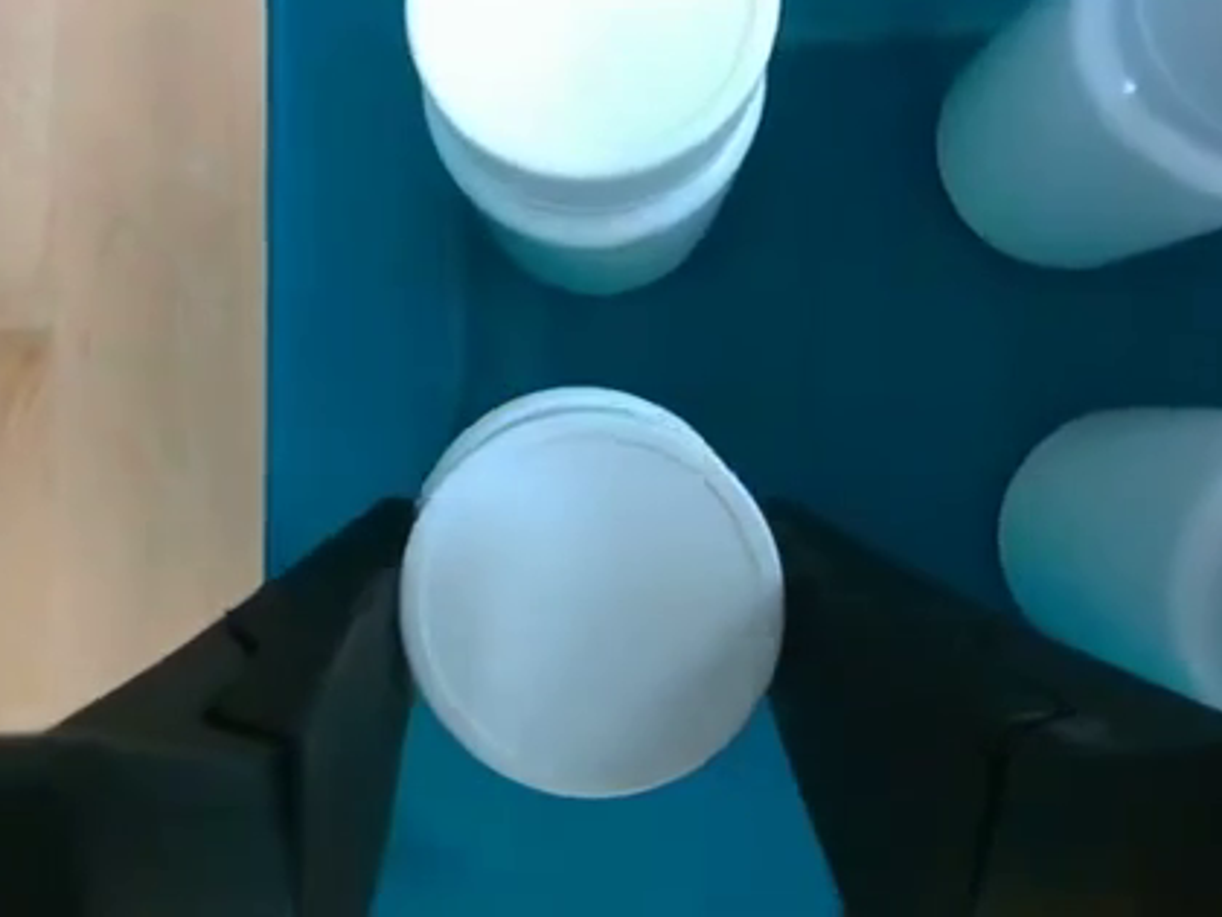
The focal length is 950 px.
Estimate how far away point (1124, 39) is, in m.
0.10
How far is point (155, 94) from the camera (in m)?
0.17
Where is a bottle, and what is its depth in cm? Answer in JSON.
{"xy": [1211, 77], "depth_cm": 9.6}
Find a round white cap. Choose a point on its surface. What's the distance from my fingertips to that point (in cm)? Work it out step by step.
Where the fingertips would meet: pixel (604, 551), depth ≈ 10.9 cm
Round white cap: pixel (592, 572), depth ≈ 9.0 cm
Ahead = object depth - fingertip depth = 9.0 - 10.9 = -1.9 cm
Right of the fingertips ≈ -0.3 cm
Down from the fingertips ≈ -0.1 cm
Distance = √(ahead² + right² + down²) = √((-1.9)² + (-0.3)² + (-0.1)²) = 1.9 cm
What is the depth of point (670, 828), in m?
0.15
